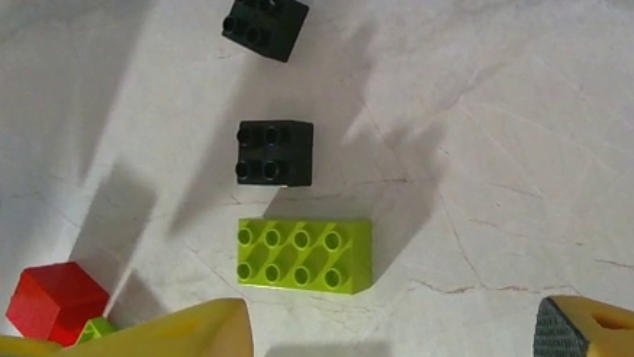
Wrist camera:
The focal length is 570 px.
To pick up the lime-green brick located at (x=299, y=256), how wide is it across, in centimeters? 3.0 centimeters
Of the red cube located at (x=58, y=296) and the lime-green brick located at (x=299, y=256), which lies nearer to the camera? The lime-green brick
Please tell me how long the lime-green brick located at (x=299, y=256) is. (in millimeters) 65 millimeters
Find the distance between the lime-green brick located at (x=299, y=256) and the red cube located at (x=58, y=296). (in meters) 0.158 meters
